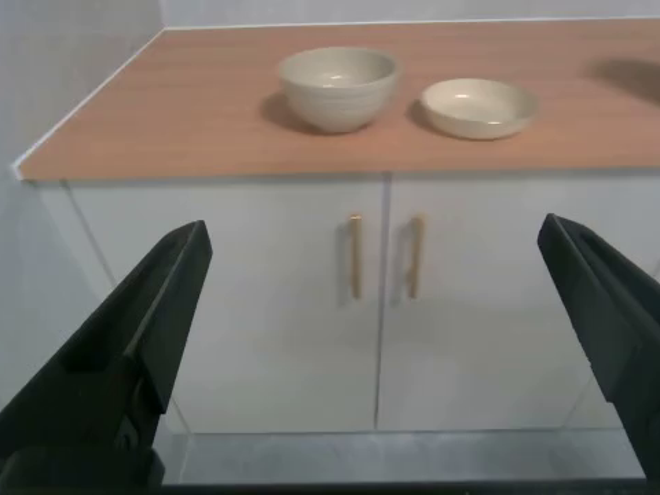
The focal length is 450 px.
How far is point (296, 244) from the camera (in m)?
0.60
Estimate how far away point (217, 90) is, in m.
0.66
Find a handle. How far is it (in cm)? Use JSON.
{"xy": [420, 217], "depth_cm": 56.4}
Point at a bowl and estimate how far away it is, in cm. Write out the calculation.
Location: (343, 101)
Endpoints: (283, 90), (393, 90)
Apparent size = 393 - 283 = 110 px
True size ~ 12.3 cm
Depth = focal length * true size / apparent size = 450 * 12.3 / 110 = 50.3 cm
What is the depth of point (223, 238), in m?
0.59
